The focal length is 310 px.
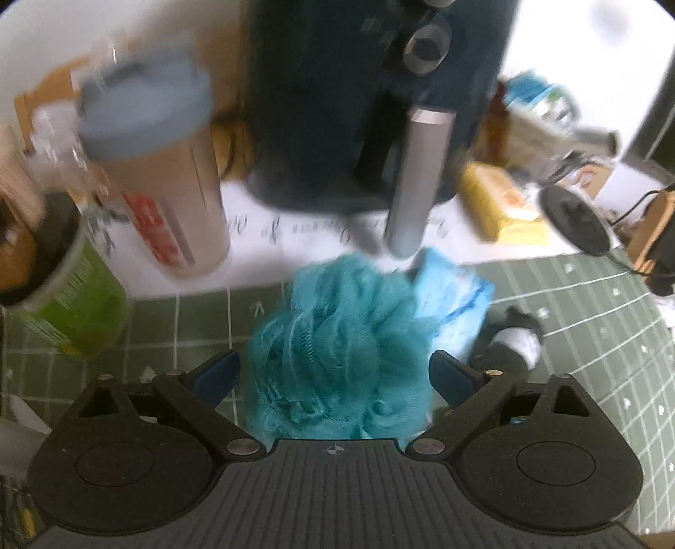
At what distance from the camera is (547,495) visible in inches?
1.42

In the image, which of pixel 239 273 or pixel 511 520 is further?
pixel 239 273

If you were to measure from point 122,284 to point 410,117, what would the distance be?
30.1 cm

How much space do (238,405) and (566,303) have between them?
375 millimetres

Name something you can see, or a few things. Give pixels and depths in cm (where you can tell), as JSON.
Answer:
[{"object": "teal bath pouf", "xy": [338, 351]}, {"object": "light blue packet", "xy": [456, 296], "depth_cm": 27.8}]

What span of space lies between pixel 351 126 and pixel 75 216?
0.231m

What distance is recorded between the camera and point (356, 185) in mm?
308

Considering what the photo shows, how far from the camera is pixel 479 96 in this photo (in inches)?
9.86

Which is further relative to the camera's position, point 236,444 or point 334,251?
point 334,251

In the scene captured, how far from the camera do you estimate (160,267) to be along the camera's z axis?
279 mm

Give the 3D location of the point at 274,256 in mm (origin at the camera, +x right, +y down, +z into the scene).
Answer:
(-58, -23, 301)

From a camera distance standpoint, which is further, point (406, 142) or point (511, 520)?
point (406, 142)

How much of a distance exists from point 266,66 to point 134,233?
227 millimetres

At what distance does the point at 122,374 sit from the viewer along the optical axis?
0.217 meters

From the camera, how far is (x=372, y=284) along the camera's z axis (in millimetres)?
183

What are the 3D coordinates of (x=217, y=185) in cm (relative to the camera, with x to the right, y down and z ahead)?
(-9.5, -7.8, 23.5)

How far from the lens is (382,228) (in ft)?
1.098

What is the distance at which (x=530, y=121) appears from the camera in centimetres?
28.4
